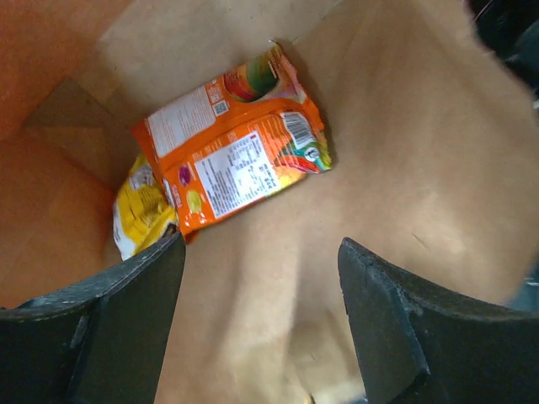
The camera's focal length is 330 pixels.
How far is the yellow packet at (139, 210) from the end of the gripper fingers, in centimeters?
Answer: From the end effector fingertips to the yellow packet at (139, 210) it is 16.5 cm.
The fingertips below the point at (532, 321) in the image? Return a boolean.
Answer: False.
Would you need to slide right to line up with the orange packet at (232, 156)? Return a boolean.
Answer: False
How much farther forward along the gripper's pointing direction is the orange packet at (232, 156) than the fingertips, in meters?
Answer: In the gripper's forward direction, the gap from the tips to the orange packet at (232, 156) measures 0.118 m.
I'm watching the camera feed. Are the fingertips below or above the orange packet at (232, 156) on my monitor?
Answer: The fingertips appear below the orange packet at (232, 156) in the photo.
